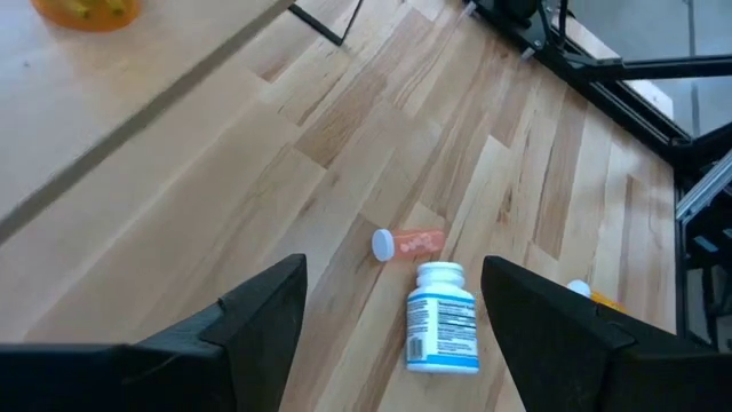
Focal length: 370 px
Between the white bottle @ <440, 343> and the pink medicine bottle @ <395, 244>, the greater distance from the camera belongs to the pink medicine bottle.
